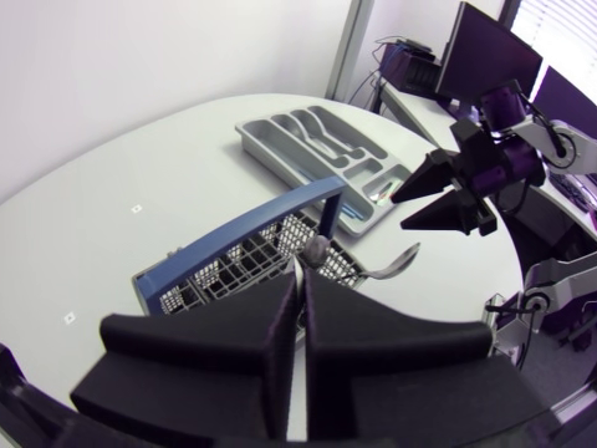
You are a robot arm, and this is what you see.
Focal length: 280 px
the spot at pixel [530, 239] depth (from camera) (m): 1.801
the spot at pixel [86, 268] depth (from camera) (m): 0.354
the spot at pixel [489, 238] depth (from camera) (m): 0.585
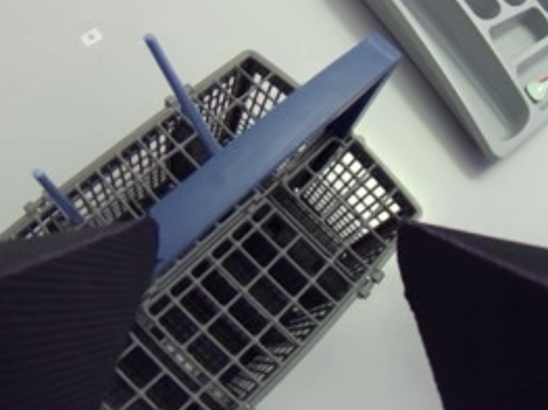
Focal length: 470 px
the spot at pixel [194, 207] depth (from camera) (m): 0.145
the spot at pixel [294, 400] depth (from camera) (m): 0.338
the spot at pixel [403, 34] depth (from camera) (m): 0.440
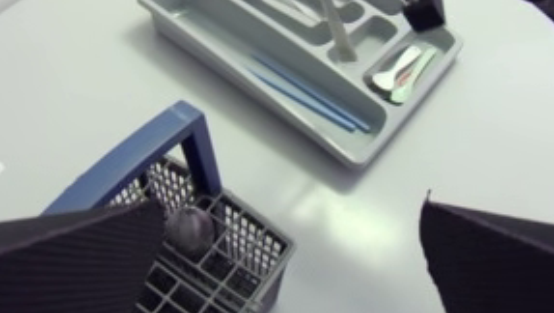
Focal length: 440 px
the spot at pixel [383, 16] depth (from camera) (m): 0.549
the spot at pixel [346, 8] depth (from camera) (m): 0.569
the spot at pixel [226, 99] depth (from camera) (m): 0.503
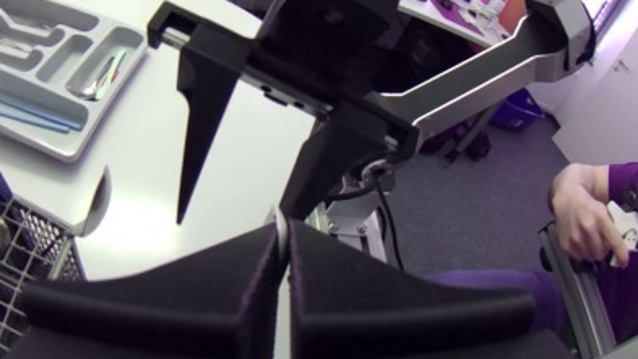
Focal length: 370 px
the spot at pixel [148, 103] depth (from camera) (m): 0.481
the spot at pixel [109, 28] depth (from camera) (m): 0.483
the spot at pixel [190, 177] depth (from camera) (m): 0.171
